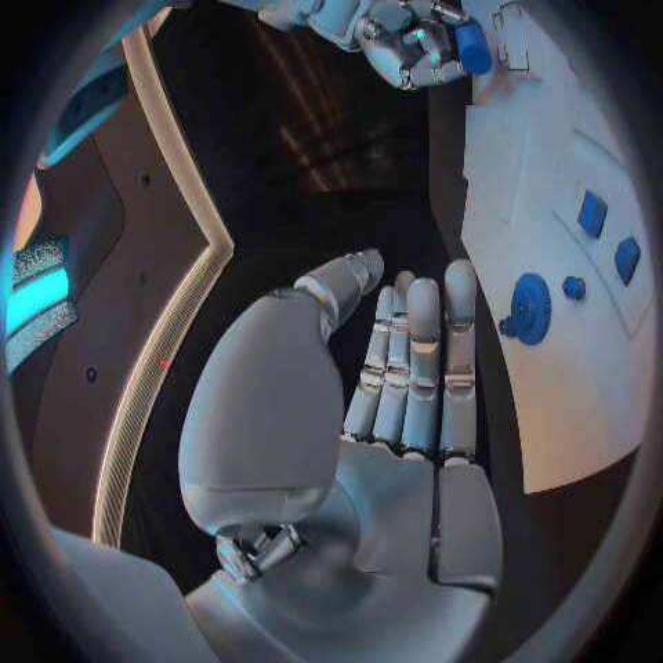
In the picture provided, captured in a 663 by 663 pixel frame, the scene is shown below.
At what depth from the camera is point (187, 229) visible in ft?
3.947

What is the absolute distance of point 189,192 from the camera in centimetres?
116.2
